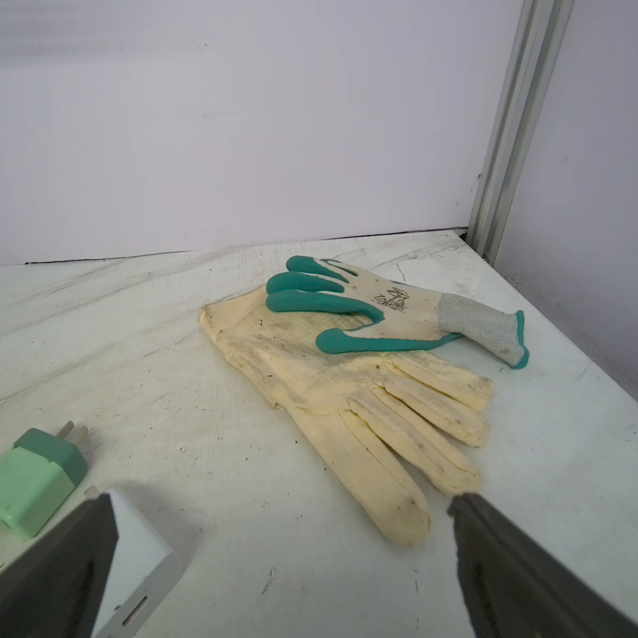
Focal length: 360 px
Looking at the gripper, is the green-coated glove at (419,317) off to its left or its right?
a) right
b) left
a) right
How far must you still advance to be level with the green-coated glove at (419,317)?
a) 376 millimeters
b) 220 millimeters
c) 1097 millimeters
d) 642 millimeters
b) 220 millimeters
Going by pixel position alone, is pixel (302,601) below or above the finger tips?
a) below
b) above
a) below
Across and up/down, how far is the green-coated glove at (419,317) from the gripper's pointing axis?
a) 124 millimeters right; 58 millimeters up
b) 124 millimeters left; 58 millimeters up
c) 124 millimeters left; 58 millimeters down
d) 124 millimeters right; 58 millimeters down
d) 124 millimeters right; 58 millimeters down
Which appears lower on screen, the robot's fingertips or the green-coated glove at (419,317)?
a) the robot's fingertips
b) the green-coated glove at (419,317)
a) the robot's fingertips
